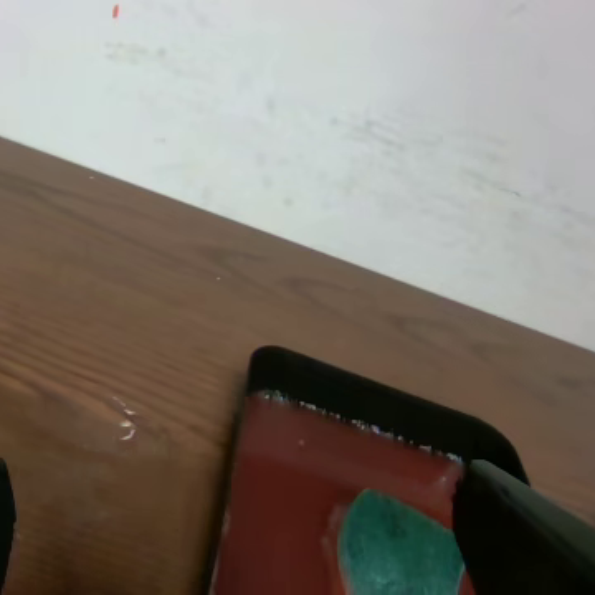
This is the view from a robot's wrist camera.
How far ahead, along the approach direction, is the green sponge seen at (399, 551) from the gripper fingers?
11.4 cm
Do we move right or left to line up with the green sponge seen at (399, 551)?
right
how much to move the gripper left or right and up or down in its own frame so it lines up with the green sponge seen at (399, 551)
right by 8.2 cm and down by 15.9 cm
